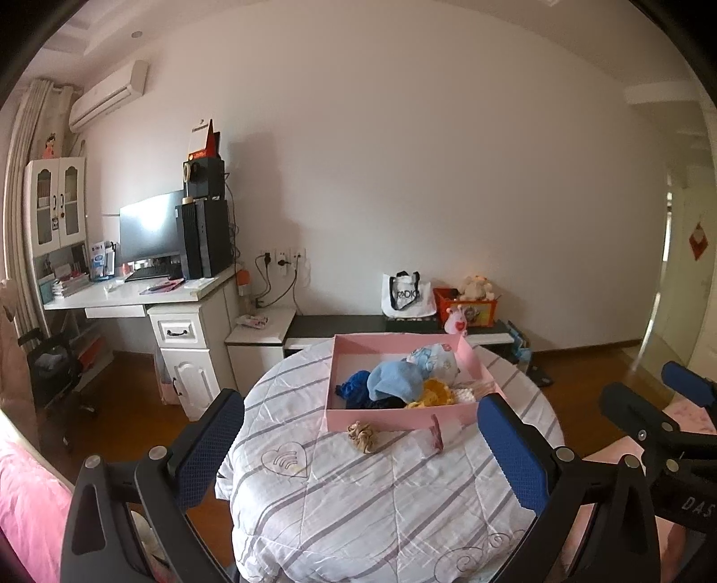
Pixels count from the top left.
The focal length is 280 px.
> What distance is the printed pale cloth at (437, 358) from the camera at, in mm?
476 mm.
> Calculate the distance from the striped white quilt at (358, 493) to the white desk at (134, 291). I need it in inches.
56.6 in.
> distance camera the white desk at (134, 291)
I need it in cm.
109.5 cm.
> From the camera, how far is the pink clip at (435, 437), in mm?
368 mm.
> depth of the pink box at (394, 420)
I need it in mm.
410 mm.
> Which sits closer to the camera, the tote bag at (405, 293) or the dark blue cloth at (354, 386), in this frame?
The dark blue cloth.
